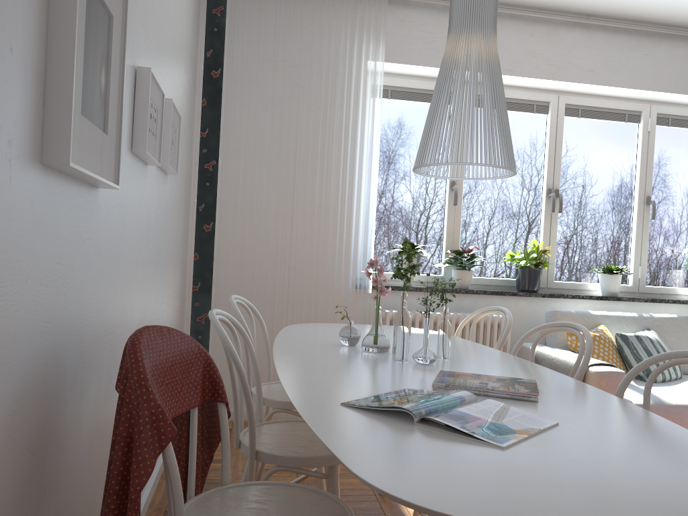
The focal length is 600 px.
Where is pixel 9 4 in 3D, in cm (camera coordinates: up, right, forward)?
(41, -52, 93)

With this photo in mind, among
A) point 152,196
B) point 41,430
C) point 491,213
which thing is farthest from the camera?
point 491,213

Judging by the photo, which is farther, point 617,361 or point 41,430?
point 617,361

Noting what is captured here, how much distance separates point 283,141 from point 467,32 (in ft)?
7.71

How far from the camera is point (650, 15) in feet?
13.6

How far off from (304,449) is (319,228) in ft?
7.31

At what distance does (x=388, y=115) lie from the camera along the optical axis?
431 cm

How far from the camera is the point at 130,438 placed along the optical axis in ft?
3.93

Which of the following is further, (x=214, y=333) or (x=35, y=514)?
(x=214, y=333)

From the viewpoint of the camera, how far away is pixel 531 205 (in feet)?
14.8

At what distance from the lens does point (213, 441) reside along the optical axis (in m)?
1.60

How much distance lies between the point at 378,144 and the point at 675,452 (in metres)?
3.07

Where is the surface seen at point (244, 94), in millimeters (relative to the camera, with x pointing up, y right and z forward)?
(1121, -643, 3839)

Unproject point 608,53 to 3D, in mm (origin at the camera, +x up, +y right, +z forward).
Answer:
(1547, 1902, 4286)

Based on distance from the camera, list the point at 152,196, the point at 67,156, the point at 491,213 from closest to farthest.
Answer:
the point at 67,156
the point at 152,196
the point at 491,213

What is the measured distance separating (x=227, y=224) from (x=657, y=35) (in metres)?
3.39

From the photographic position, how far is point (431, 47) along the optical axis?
408cm

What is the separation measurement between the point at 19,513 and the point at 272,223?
287cm

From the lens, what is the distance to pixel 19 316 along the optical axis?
1.04 m

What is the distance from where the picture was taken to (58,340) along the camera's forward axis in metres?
1.27

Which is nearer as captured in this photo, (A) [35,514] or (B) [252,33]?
(A) [35,514]

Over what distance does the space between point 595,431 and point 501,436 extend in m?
0.24

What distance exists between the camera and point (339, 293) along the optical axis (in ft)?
13.0
